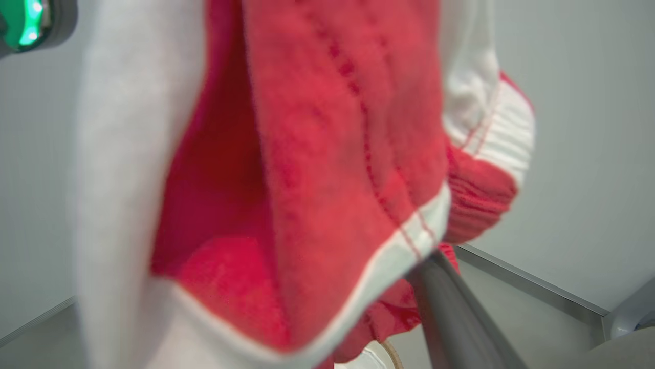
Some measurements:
distance from camera to the spot at pixel (550, 107)?
1. 44.5 centimeters
2. 85.9 centimeters

1

Could you tell me how far apart the spot at pixel (560, 153) and the spot at pixel (48, 184) really are?
1. 89.1 centimeters
2. 171.5 centimeters

1

For the spot at pixel (607, 249) and the spot at pixel (48, 184), which is farther from the camera?
1. the spot at pixel (607, 249)
2. the spot at pixel (48, 184)

1

I want to know how far the spot at pixel (575, 160) is from the camera.
1. 45.4 centimeters
2. 22.4 centimeters

1

